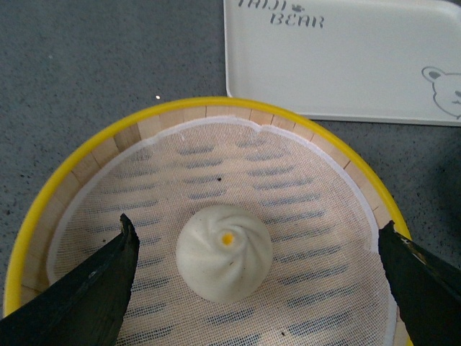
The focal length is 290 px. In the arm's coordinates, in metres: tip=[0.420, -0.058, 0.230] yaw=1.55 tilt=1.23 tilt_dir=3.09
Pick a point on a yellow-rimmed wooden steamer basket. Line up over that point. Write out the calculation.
Yellow-rimmed wooden steamer basket: pixel (178, 158)
Going straight down, the gripper lands at: (234, 301)
Offset right in the image: about -0.042 m
Offset up in the image: about 0.104 m
Image right, in the arm's axes = (cos(yaw), sin(yaw)) = (cos(1.55), sin(1.55)) = (0.021, 1.000)
Image up, in the arm's axes = (-sin(yaw), cos(yaw)) = (-1.000, 0.021)
Move = offset right * image right + offset up * image up = -0.042 * (0.021, 1.000) + 0.104 * (-1.000, 0.021) = (-0.105, -0.040) m
Target = tip + move = (0.420, -0.058) + (-0.105, -0.040) = (0.315, -0.098) m
Distance to move = sqrt((-0.105)^2 + (-0.040)^2) = 0.112 m
Lined up to begin with (within 0.02 m)? 0.112 >= 0.02, so no
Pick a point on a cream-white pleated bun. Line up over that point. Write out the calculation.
Cream-white pleated bun: pixel (223, 245)
Going straight down, the gripper lands at: (234, 301)
Offset right in the image: about -0.007 m
Offset up in the image: about 0.023 m
Image right, in the arm's axes = (cos(yaw), sin(yaw)) = (cos(1.55), sin(1.55)) = (0.021, 1.000)
Image up, in the arm's axes = (-sin(yaw), cos(yaw)) = (-1.000, 0.021)
Move = offset right * image right + offset up * image up = -0.007 * (0.021, 1.000) + 0.023 * (-1.000, 0.021) = (-0.023, -0.007) m
Target = tip + move = (0.420, -0.058) + (-0.023, -0.007) = (0.397, -0.065) m
Distance to move = sqrt((-0.023)^2 + (-0.007)^2) = 0.024 m
Lined up to begin with (within 0.02 m)? 0.024 >= 0.02, so no
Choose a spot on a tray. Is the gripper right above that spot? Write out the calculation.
Tray: pixel (318, 55)
Going straight down, the gripper lands at: (234, 301)
Offset right in the image: about 0.108 m
Offset up in the image: about 0.298 m
Image right, in the arm's axes = (cos(yaw), sin(yaw)) = (cos(1.55), sin(1.55)) = (0.021, 1.000)
Image up, in the arm's axes = (-sin(yaw), cos(yaw)) = (-1.000, 0.021)
Move = offset right * image right + offset up * image up = 0.108 * (0.021, 1.000) + 0.298 * (-1.000, 0.021) = (-0.296, 0.114) m
Target = tip + move = (0.420, -0.058) + (-0.296, 0.114) = (0.124, 0.056) m
Distance to move = sqrt((-0.296)^2 + 0.114^2) = 0.317 m
Lined up (within 0.02 m)? 0.317 >= 0.02, so no
